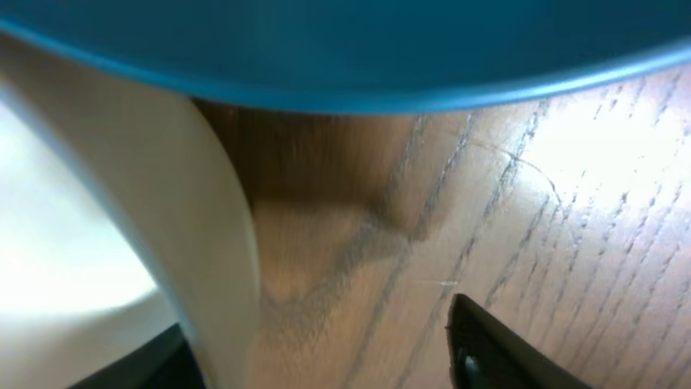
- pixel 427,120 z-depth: 99 millimetres
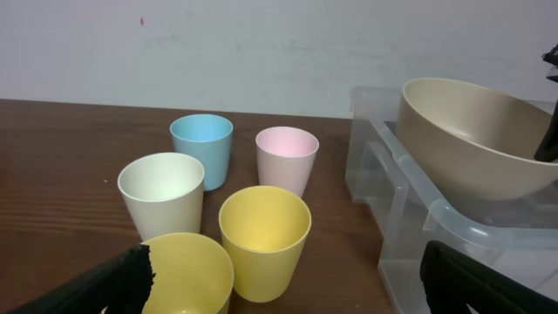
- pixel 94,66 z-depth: 542 millimetres
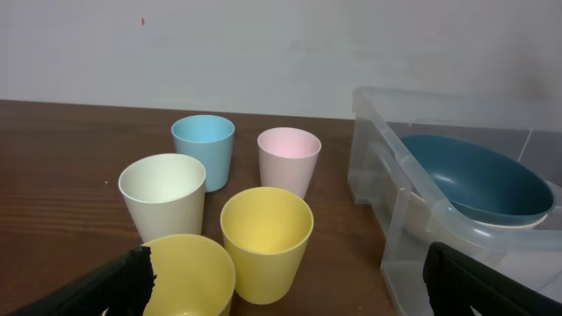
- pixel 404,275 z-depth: 253 millimetres
